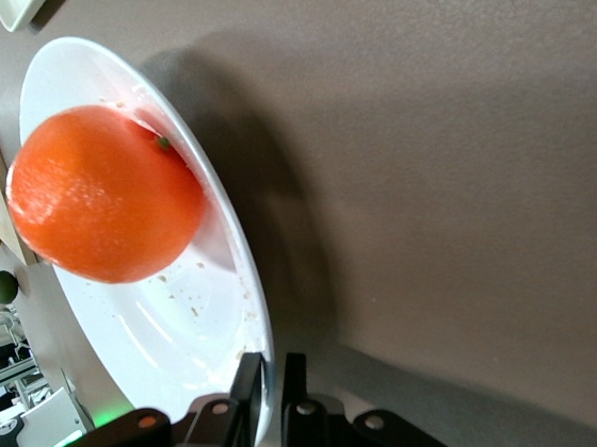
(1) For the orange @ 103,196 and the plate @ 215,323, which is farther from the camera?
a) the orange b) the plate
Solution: b
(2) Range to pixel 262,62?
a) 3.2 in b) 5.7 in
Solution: b
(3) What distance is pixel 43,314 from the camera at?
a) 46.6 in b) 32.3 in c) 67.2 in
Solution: b
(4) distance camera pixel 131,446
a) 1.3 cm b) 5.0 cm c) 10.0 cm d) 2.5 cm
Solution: c
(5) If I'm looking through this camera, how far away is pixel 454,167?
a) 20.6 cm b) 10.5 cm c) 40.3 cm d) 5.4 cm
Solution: b
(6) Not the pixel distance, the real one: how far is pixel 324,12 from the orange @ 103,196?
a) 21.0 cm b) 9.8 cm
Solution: b
